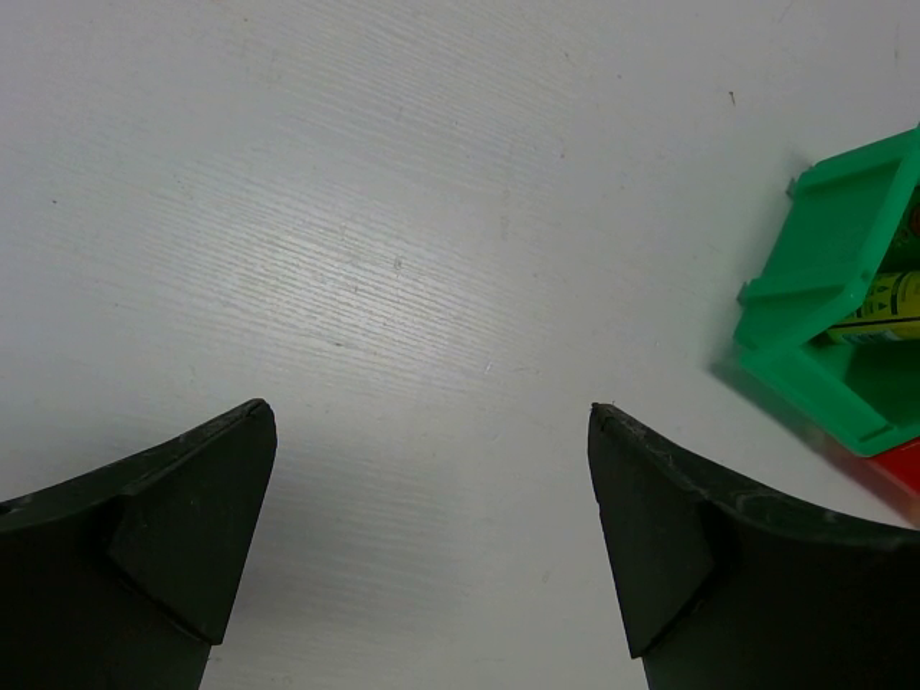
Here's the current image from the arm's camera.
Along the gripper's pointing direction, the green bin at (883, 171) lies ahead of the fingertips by 20.5 cm.
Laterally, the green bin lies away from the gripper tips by 25.6 cm right.
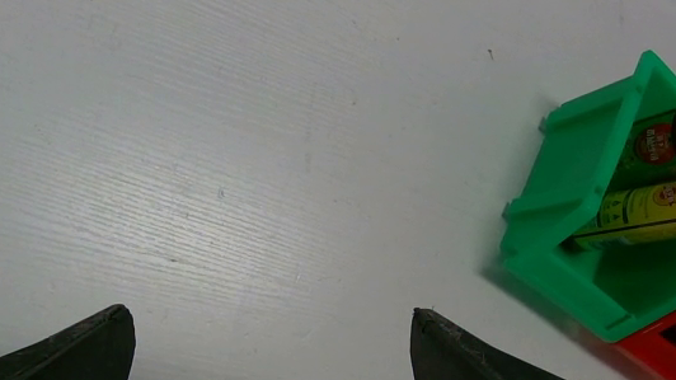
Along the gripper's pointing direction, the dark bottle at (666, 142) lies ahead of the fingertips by 20.8 cm.
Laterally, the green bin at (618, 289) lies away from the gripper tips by 27.3 cm right.
